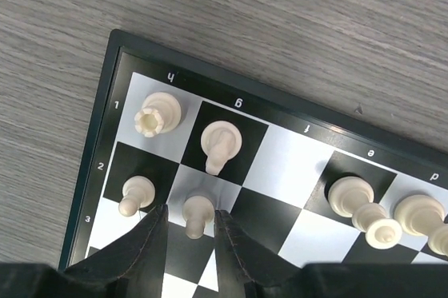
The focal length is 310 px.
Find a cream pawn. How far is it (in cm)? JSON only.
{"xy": [196, 212], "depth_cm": 14.6}
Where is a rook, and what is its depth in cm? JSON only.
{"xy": [156, 115], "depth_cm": 11.5}
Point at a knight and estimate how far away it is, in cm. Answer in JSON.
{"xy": [220, 143], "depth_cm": 11.8}
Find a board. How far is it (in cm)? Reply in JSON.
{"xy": [274, 218], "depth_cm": 15.4}
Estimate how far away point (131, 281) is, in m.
0.067
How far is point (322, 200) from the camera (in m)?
0.149
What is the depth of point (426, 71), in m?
0.140
